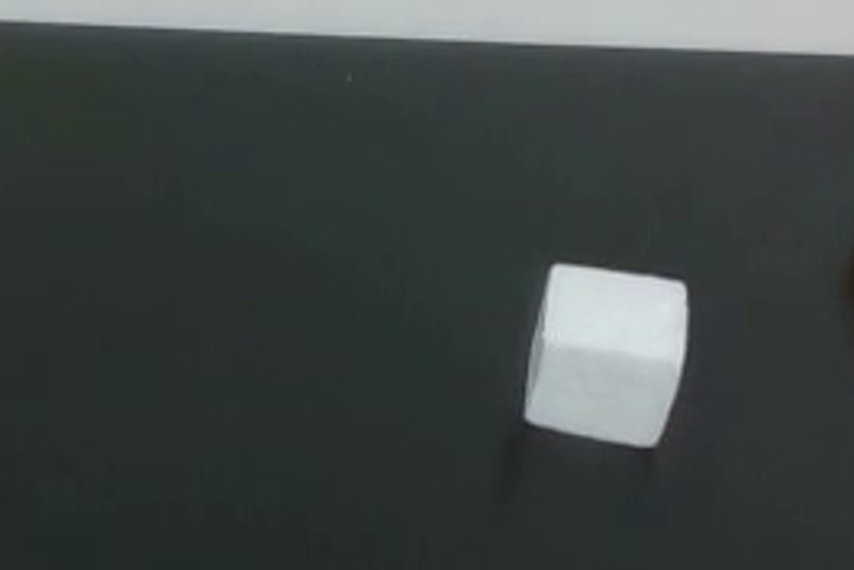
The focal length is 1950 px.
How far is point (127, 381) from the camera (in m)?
0.477
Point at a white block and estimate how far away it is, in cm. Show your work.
Position in the image: (610, 359)
Edge pixels: (593, 440), (621, 272)
Span in the image = √((621 − 593)² + (440 − 272)²) = 170 px
Actual span ≈ 4.3 cm
Depth = focal length × actual span ÷ span in the image = 1950 × 4.3 ÷ 170 = 49.3 cm
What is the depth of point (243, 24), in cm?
62.8
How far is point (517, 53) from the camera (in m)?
0.629
